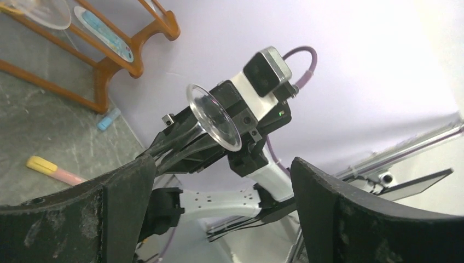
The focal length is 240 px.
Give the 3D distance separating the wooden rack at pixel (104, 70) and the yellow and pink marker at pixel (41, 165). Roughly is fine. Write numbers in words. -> Thirty-six centimetres.
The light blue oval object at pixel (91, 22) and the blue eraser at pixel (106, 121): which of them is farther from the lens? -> The blue eraser.
